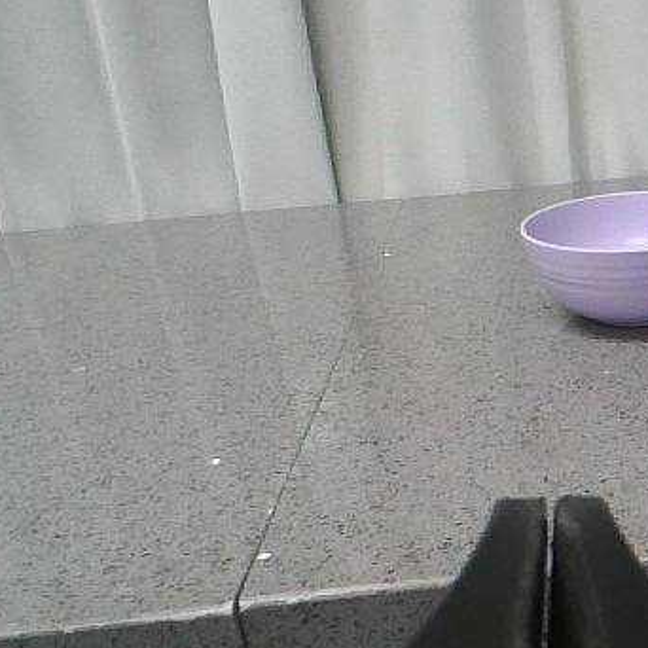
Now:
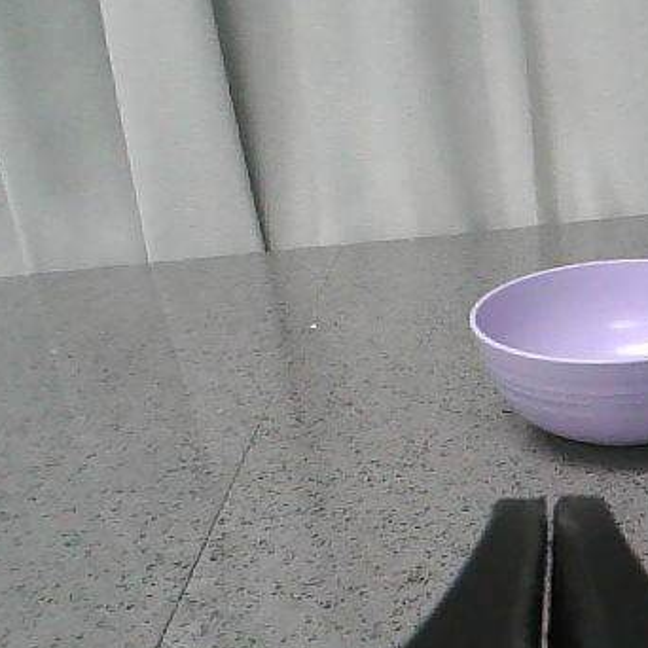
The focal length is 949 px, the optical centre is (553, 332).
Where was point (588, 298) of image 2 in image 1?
[611, 220]
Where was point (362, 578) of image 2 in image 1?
[444, 400]
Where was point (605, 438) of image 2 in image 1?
[621, 314]
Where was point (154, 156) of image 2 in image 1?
[249, 121]
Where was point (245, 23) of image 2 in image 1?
[326, 8]
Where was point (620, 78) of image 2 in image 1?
[644, 55]
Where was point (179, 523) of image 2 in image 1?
[304, 373]
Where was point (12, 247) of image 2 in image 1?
[128, 198]
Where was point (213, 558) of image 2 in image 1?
[334, 391]
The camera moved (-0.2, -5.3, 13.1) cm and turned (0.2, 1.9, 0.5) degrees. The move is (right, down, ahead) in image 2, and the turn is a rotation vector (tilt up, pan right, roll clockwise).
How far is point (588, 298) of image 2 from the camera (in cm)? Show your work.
In image 1: (611, 220)
Lens distortion: small
Corrected for the turn = (611, 220) rotated by (-0.2, -1.9, -0.5) degrees = (578, 223)
Disparity in y = 223 - 298 = -75 px
Pixels from centre = 223 - 332 = -109 px
Depth = (focal length * move down - pixels from centre * move ahead) / disparity = (949 * (-5.3) - (-109) * 13.1) / (-75) = (-5029.7 - (-1427.9)) / (-75) = -3601.8 / (-75) = 48.0 cm
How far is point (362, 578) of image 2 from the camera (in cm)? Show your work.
In image 1: (444, 400)
Lens distortion: small
Corrected for the turn = (444, 400) rotated by (-0.2, -1.9, -0.5) degrees = (413, 405)
Disparity in y = 405 - 578 = -173 px
Pixels from centre = 405 - 332 = 73 px
Depth = (focal length * move down - pixels from centre * move ahead) / disparity = (949 * (-5.3) - 73 * 13.1) / (-173) = (-5029.7 - 956.3) / (-173) = -5986 / (-173) = 34.6 cm
